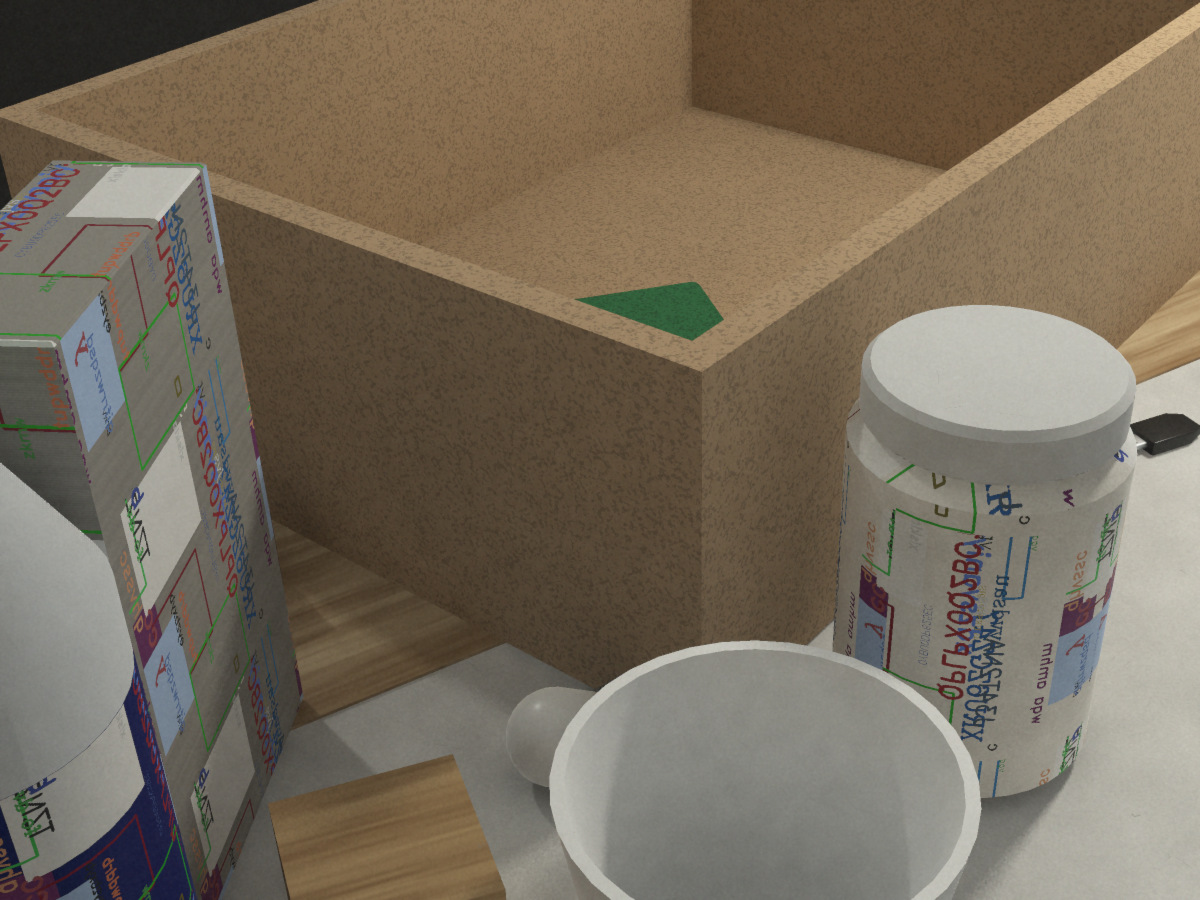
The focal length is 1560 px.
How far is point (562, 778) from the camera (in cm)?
31.8
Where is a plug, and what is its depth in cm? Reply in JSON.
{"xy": [1164, 432], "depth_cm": 55.1}
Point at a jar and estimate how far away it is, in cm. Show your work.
Location: (987, 526)
Edges: (840, 523), (1114, 573)
Size in the image = √((1114 − 840)² + (573 − 523)²) = 279 px
Actual size ≈ 6.7 cm
Distance from the camera = focal length × actual size ÷ size in the image = 1560 × 6.7 ÷ 279 = 37.5 cm
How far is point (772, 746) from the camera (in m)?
0.360
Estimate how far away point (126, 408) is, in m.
0.324
